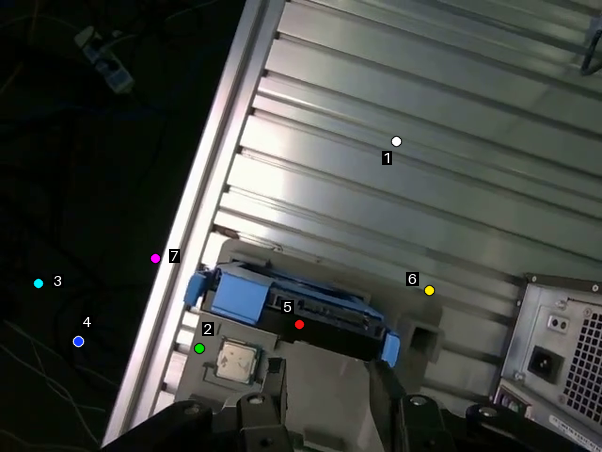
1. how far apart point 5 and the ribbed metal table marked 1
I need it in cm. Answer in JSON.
{"estimate_cm": 23.2}
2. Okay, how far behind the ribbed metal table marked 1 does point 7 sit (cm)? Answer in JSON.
{"estimate_cm": 80.5}
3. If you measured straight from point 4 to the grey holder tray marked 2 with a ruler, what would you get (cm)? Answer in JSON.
{"estimate_cm": 104.8}
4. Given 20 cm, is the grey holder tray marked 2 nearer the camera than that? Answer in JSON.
{"estimate": false}
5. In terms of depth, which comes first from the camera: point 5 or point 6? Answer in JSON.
{"estimate": "point 5"}
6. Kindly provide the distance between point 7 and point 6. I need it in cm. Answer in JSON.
{"estimate_cm": 99.7}
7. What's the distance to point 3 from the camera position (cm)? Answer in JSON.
{"estimate_cm": 116.0}
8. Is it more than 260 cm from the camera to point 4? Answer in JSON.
{"estimate": false}
